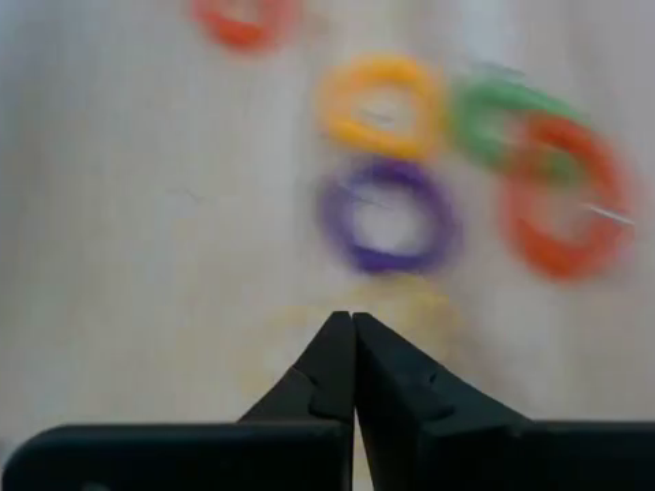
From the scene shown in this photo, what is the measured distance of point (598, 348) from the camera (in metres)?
0.158

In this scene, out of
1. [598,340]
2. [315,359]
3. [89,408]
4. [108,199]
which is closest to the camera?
[315,359]

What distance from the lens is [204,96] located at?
22.1cm

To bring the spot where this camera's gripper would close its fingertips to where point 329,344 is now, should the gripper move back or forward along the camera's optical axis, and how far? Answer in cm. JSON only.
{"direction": "back", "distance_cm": 2.5}

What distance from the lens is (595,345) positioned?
0.518 feet

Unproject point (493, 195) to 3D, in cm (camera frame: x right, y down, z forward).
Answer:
(6.6, -2.0, 17.8)

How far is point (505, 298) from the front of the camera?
0.167 metres

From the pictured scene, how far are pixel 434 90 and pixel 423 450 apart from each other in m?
0.170

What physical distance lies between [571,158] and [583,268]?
41mm

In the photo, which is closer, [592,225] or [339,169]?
[592,225]

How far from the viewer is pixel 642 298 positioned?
0.160 metres

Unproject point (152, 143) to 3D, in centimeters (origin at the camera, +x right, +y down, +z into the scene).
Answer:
(-8.8, -5.1, 21.7)

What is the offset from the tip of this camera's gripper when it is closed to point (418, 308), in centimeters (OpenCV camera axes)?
(2.9, 0.4, 6.1)

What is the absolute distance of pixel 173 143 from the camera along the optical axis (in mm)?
215

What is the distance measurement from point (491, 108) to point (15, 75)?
26.0 cm

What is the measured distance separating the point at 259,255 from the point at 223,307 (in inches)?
1.06

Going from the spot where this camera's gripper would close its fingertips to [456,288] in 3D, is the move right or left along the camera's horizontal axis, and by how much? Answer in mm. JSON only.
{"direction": "right", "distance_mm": 43}

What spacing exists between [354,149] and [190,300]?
0.096m

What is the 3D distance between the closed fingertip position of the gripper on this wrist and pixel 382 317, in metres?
0.065

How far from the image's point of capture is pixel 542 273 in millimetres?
167

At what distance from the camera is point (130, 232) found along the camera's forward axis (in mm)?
204

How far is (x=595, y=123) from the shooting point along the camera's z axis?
0.182 m

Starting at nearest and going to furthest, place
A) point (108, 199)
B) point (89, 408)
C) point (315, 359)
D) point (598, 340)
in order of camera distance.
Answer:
point (315, 359) → point (598, 340) → point (89, 408) → point (108, 199)

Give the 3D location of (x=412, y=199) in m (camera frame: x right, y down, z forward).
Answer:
(0.035, -0.019, 0.182)

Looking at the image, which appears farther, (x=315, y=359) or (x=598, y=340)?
(x=598, y=340)

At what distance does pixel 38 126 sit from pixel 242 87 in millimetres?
117

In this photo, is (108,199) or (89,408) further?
(108,199)
